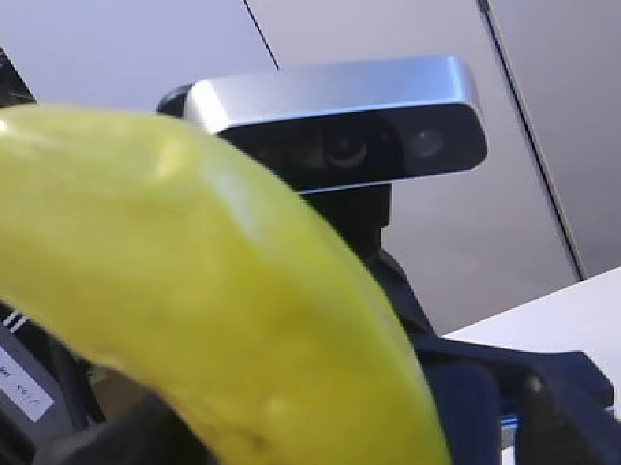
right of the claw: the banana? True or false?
false

